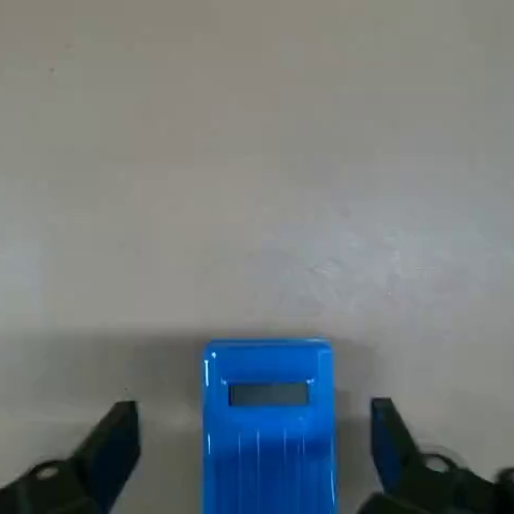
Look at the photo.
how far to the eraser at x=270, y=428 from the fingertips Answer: 0.010 m
